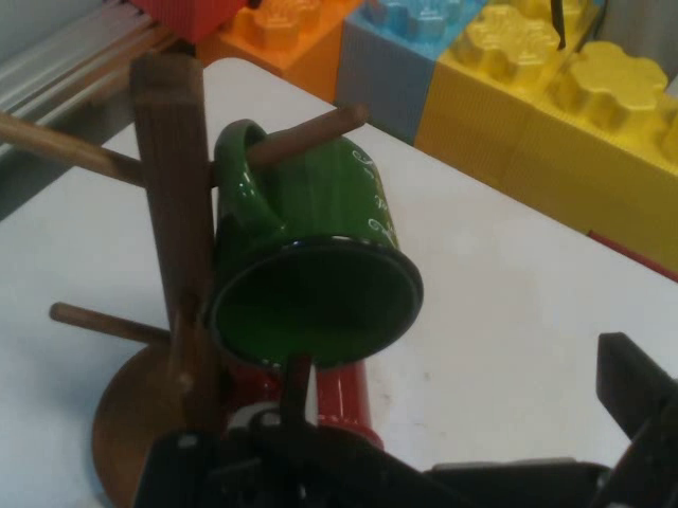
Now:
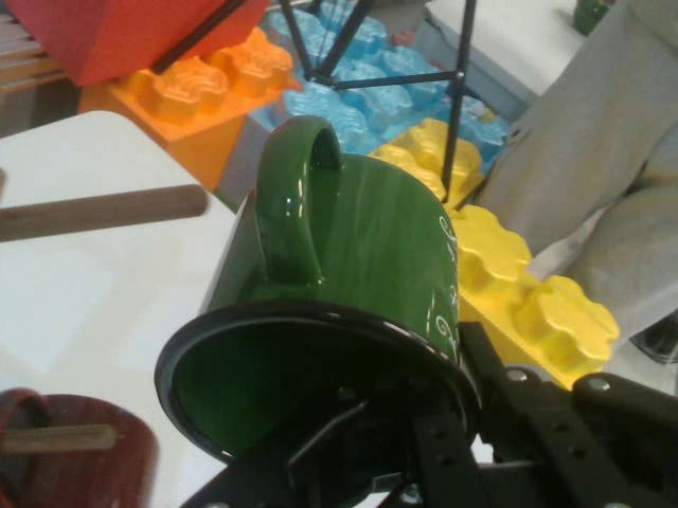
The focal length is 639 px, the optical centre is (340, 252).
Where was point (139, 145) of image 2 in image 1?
[261, 81]
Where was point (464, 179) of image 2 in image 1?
[578, 17]
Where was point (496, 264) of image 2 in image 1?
[629, 96]
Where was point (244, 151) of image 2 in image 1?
[350, 58]
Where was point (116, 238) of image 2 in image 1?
hidden
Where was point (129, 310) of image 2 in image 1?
hidden
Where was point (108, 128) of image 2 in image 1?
[231, 74]
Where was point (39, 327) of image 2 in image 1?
hidden
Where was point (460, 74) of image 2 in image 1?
out of view
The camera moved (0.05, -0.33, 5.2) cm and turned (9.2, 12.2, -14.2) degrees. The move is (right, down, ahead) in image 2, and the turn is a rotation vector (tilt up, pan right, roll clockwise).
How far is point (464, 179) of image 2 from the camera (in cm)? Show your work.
Same point in image 1: (578, 17)
Lens distortion: small
Without the rotation = (578, 17) rotated by (-9.2, -12.2, 14.2) degrees = (460, 180)
Shift in x = 460 - 464 = -4 px, too small to triangulate
Estimated depth ~ 102.3 cm
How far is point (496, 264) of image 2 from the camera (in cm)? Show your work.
Same point in image 1: (629, 96)
Lens distortion: small
Without the rotation = (629, 96) rotated by (-9.2, -12.2, 14.2) degrees = (489, 261)
Shift in x = 489 - 496 = -7 px, too small to triangulate
Estimated depth ~ 85.4 cm
